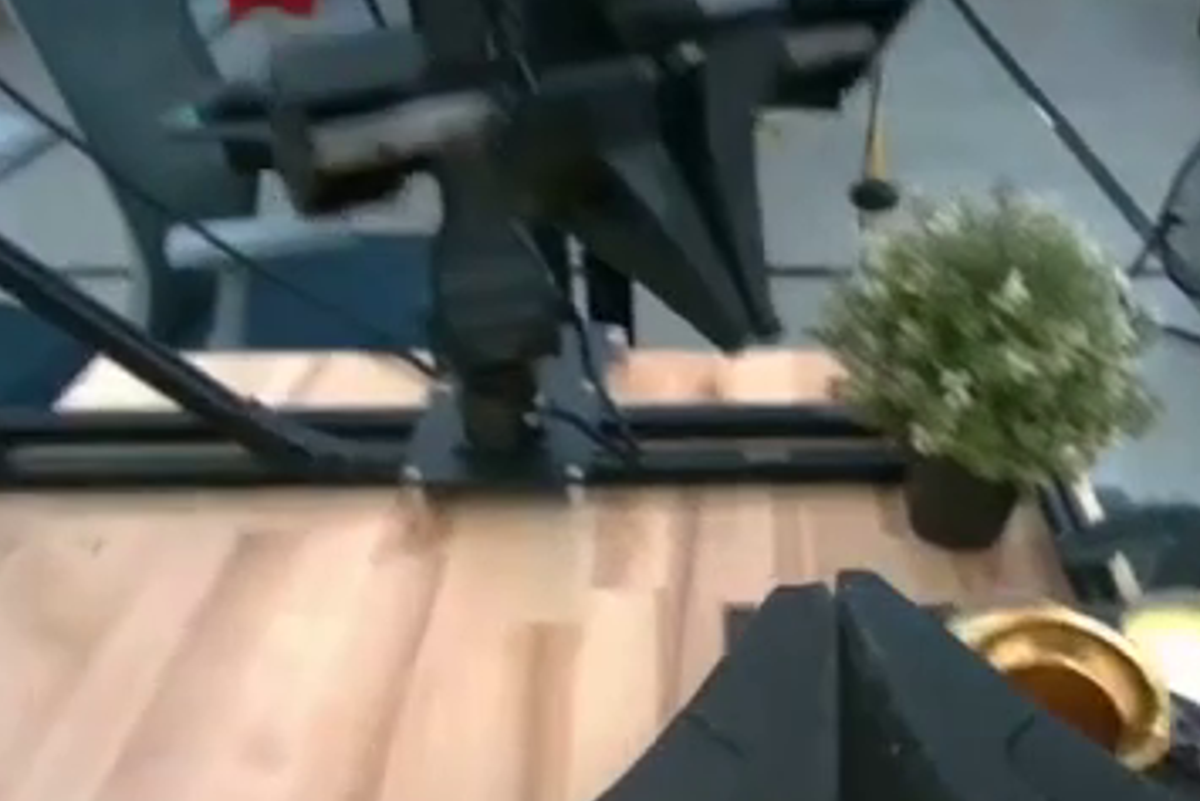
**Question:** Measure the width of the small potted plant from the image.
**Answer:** About 15.5 centimetres.

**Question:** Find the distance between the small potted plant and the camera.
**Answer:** It's 58.0 centimetres away.

